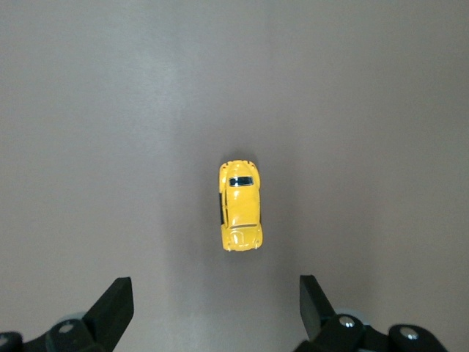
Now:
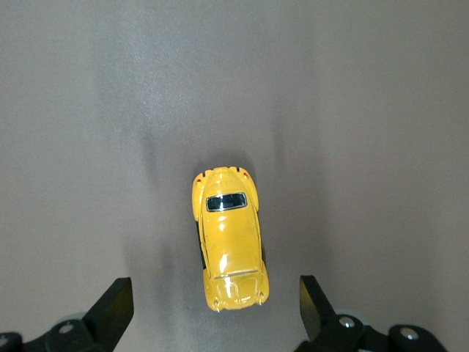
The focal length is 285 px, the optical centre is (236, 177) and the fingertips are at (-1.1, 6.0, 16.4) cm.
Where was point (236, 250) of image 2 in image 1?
[244, 212]
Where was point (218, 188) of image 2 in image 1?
[235, 172]
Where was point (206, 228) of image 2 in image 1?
[227, 196]
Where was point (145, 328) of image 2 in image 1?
[174, 265]
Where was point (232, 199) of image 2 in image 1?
[244, 180]
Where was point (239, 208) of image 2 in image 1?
[248, 186]
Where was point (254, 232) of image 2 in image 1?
[256, 201]
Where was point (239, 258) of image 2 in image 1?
[246, 216]
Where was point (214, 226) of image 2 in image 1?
[231, 196]
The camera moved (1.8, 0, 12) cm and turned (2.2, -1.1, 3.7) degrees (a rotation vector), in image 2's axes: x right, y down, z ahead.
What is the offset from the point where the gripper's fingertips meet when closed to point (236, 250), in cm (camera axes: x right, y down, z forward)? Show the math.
Same point in image 1: (244, 212)
Lens distortion: small
With the camera's turn undone = (244, 212) rotated by (-2.2, 1.1, -3.7) degrees = (252, 222)
Shift in y = 222 − 250 = -28 px
Pixels from centre = 222 − 177 = 45 px
Depth = (focal length × move down − pixels from centre × move ahead) ÷ shift = (285 × 0 − 45 × 12) ÷ (-28) = (0 − 540) ÷ (-28) = -540 ÷ (-28) = 19.3 cm
Right of the camera = (x − centre x) × depth ÷ focal length = (236 − 236) × 19.3 ÷ 285 = 0.0 cm
Down from the camera = (y − centre y) × depth ÷ focal length = (250 − 177) × 19.3 ÷ 285 = 4.9 cm
Offset = (right, down, depth) − fingertips = (0.0, 4.9, 19.3) − (-1.1, 6.0, 16.4) = (1.1, -1.1, 2.9) cm
Would closing now pinch that exact spot? no
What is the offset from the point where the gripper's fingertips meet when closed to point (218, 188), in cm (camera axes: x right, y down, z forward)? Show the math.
Same point in image 1: (235, 172)
Lens distortion: small
With the camera's turn undone = (235, 172) rotated by (-2.2, 1.1, -3.7) degrees = (241, 183)
Shift in x = 241 − 218 = 23 px
Pixels from centre = 241 − 236 = 5 px
Depth = (focal length × move right − pixels from centre × move ahead) ÷ shift = (285 × 1.8 − 5 × 12) ÷ 23 = (513 − 60) ÷ 23 = 453 ÷ 23 = 19.7 cm
Right of the camera = (x − centre x) × depth ÷ focal length = (218 − 236) × 19.7 ÷ 285 = -1.2 cm
Down from the camera = (y − centre y) × depth ÷ focal length = (188 − 177) × 19.7 ÷ 285 = 0.8 cm
Offset = (right, down, depth) − fingertips = (-1.2, 0.8, 19.7) − (-1.1, 6.0, 16.4) = (-0.1, -5.2, 3.3) cm
Would closing now pinch that exact spot? no
